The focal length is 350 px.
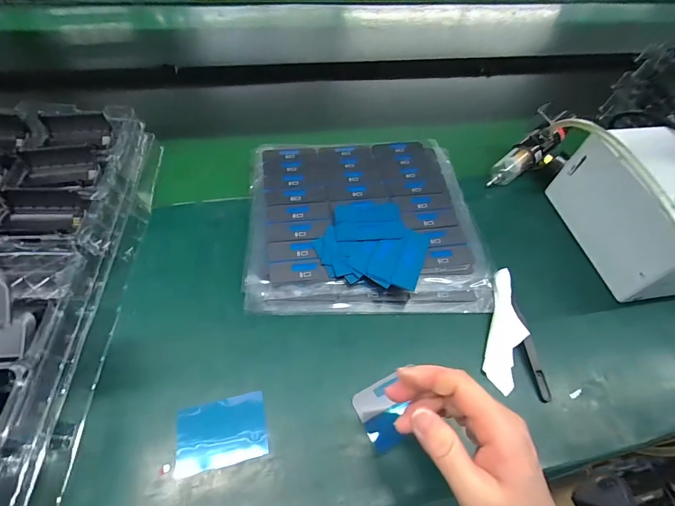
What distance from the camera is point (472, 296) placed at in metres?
0.382

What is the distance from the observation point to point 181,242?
398 millimetres

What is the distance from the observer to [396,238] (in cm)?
38.6

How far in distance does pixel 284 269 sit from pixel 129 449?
19.7cm

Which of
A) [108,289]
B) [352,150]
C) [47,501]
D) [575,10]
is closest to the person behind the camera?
[47,501]

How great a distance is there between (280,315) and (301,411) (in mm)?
91

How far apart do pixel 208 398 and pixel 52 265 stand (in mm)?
194

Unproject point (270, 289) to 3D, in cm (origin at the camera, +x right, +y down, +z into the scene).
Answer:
(-6.7, 3.6, 35.3)

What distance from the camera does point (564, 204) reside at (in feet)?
1.507

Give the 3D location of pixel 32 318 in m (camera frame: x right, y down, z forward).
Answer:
(-0.237, 0.051, 0.275)

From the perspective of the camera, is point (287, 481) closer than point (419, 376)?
No

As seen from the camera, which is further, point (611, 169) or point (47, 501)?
point (611, 169)

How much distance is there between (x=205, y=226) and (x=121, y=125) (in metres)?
0.159

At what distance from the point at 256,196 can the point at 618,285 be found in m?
0.424

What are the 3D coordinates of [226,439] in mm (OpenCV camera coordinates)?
(-91, 154, 292)

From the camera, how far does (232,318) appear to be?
13.74 inches

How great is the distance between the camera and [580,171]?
43.0cm

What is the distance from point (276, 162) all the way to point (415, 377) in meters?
0.325

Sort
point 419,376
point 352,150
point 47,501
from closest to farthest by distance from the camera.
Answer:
1. point 419,376
2. point 47,501
3. point 352,150

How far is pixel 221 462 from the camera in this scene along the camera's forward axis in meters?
0.283

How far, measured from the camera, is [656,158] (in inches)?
17.48

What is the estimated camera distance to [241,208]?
1.372 feet

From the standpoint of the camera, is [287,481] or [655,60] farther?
[655,60]
